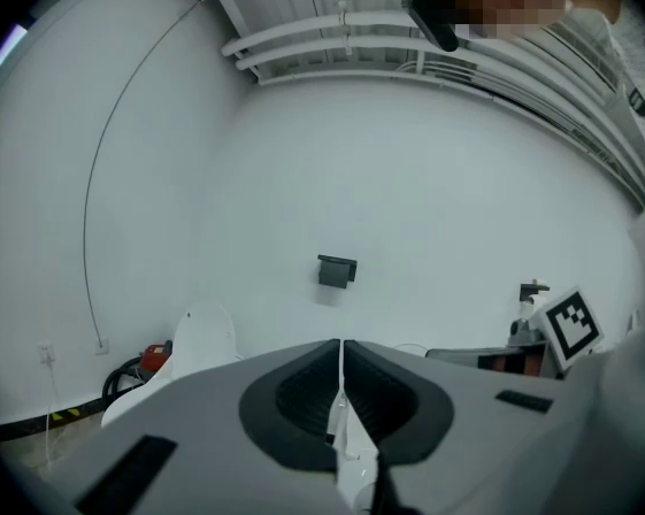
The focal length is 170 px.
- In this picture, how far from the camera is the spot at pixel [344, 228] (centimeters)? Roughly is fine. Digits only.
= 87
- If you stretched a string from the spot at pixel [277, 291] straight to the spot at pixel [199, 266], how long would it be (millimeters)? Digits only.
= 622
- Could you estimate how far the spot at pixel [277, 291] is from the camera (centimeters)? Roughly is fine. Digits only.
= 91
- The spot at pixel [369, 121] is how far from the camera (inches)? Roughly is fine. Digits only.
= 36
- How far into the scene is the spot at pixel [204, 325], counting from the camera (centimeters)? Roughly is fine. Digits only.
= 62
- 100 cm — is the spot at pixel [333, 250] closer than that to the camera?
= yes
